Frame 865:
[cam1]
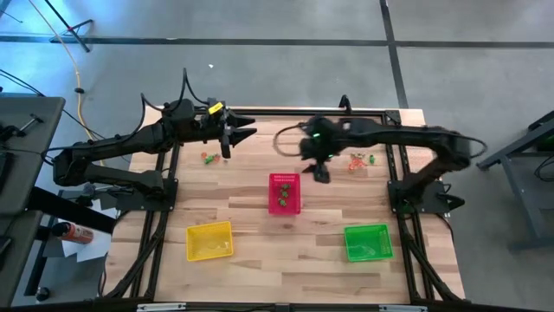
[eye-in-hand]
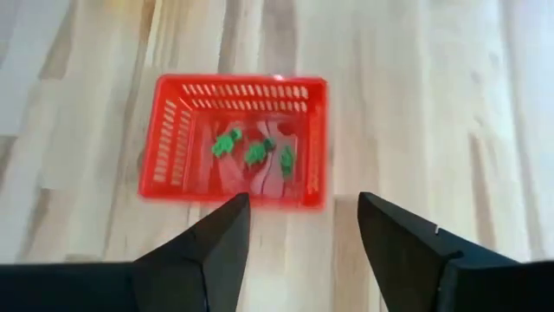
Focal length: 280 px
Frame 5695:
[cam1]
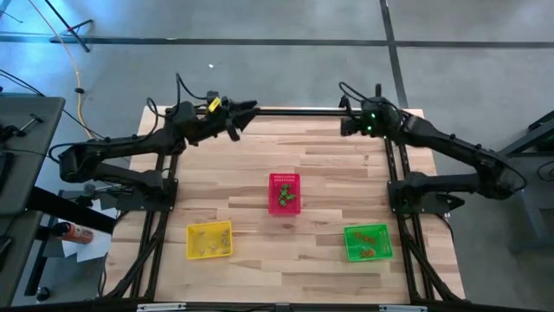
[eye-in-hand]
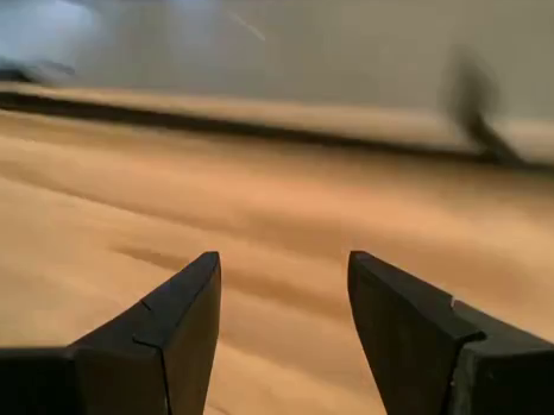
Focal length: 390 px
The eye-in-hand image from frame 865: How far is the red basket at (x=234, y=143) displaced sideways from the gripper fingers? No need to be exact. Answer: 6 centimeters to the left
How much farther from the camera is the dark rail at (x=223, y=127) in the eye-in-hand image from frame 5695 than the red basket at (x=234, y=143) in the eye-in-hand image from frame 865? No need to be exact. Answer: 12 centimeters
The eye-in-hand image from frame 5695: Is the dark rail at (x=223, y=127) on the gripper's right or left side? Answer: left
